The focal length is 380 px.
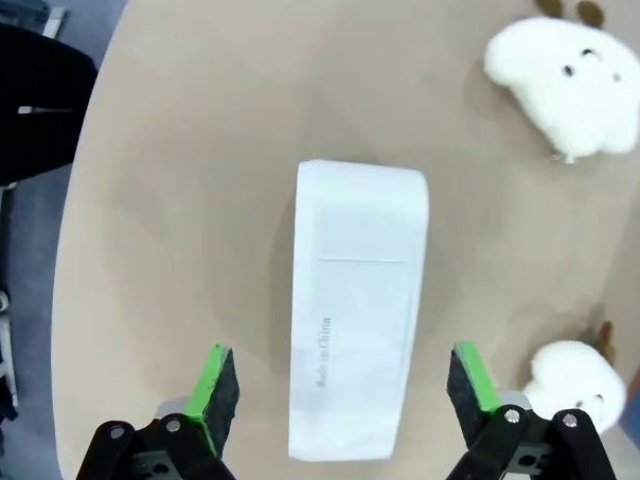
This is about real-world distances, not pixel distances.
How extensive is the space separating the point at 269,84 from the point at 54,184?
1095mm

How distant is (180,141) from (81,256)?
0.315ft

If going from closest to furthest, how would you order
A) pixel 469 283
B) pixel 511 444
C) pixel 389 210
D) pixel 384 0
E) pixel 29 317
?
1. pixel 511 444
2. pixel 389 210
3. pixel 384 0
4. pixel 469 283
5. pixel 29 317

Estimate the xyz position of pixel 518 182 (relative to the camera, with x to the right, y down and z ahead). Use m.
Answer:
(0.116, -0.035, 0.203)

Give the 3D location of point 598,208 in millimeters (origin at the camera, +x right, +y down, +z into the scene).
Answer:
(183, -24, 206)

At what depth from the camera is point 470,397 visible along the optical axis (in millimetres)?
108

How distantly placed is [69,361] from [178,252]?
12.4cm

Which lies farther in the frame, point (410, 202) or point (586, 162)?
point (586, 162)

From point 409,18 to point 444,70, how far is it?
3.5 centimetres

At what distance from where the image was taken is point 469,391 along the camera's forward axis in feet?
0.363

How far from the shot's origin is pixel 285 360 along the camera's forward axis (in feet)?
0.722

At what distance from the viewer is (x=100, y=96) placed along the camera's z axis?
188 millimetres

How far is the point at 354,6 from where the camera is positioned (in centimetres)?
18.3

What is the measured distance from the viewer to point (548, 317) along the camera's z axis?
21.9 centimetres

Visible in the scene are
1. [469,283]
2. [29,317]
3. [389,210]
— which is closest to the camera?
[389,210]

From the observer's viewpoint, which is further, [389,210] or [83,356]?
[83,356]

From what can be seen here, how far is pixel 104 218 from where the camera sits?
0.201 m

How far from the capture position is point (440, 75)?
19.1 centimetres

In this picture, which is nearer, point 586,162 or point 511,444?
point 511,444

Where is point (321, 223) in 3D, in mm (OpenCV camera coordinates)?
(1, -6, 134)

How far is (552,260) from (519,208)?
43mm

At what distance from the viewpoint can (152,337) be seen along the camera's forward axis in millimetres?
215

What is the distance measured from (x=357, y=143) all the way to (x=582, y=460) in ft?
0.568
